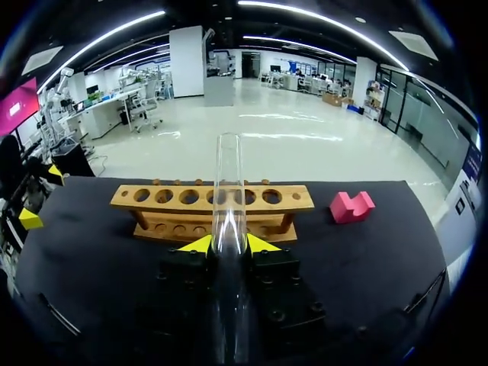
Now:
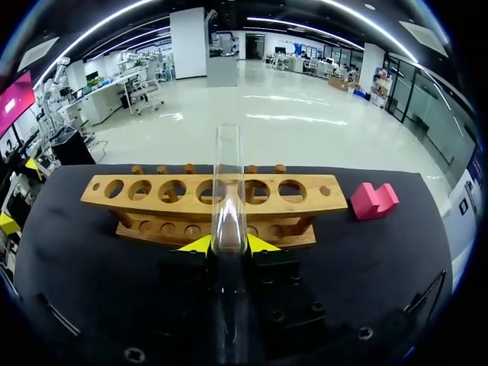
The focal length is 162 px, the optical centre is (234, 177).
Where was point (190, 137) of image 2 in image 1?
[188, 156]
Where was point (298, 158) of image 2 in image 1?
[292, 175]
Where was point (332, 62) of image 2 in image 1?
[325, 78]
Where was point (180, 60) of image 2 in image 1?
[178, 78]
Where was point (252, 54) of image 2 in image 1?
[248, 73]
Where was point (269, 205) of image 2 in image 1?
[254, 205]
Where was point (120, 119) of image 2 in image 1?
[120, 135]
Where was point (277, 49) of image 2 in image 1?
[272, 67]
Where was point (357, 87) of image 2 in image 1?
[350, 102]
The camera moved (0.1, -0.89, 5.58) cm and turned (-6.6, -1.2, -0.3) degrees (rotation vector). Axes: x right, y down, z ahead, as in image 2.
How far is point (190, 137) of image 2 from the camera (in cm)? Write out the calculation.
In image 1: (188, 156)
Lens distortion: small
With the camera's turn undone = (188, 156) rotated by (6.6, 1.2, 0.3) degrees = (191, 137)
Parallax in x = 191 − 190 = 1 px, too small to triangulate
Estimated depth ≈ 177.2 cm
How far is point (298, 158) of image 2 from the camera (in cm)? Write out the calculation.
In image 1: (292, 175)
Lens distortion: small
With the camera's turn undone = (292, 175) rotated by (6.6, 1.2, 0.3) degrees = (296, 156)
Parallax in x = 296 − 298 = -2 px, too small to triangulate
Estimated depth ≈ 154.8 cm
